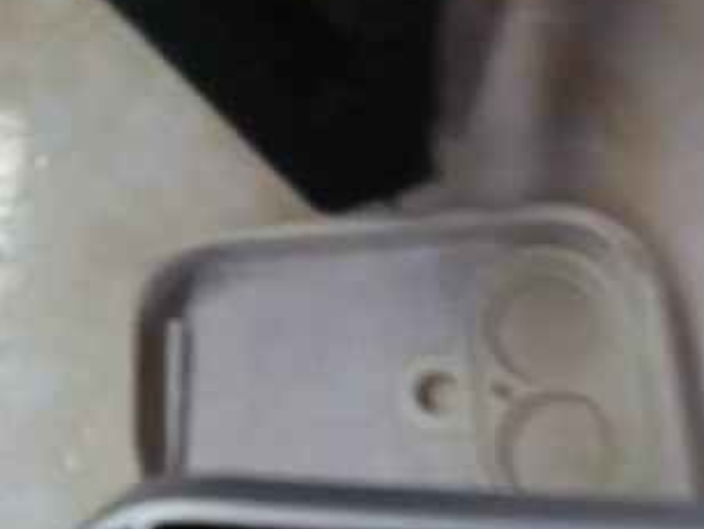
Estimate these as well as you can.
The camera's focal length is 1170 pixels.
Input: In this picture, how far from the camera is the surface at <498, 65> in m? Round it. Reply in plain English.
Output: The surface at <498, 65> lies at roughly 0.18 m from the camera.
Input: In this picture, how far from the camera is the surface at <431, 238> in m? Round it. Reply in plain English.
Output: The surface at <431, 238> lies at roughly 0.17 m from the camera.
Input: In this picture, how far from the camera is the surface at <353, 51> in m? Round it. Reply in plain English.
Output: The surface at <353, 51> lies at roughly 0.13 m from the camera.
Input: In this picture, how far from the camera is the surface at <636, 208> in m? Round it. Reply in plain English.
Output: The surface at <636, 208> lies at roughly 0.17 m from the camera.
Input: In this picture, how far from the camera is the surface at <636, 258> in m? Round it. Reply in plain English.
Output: The surface at <636, 258> lies at roughly 0.17 m from the camera.
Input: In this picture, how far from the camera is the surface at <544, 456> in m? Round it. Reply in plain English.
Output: The surface at <544, 456> lies at roughly 0.16 m from the camera.
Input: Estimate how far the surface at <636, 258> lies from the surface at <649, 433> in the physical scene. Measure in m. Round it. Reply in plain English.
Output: The vector from the surface at <649, 433> to the surface at <636, 258> has a length of 0.03 m.
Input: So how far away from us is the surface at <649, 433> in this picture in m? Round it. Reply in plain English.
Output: From where the picture was taken, the surface at <649, 433> is about 0.16 m away.
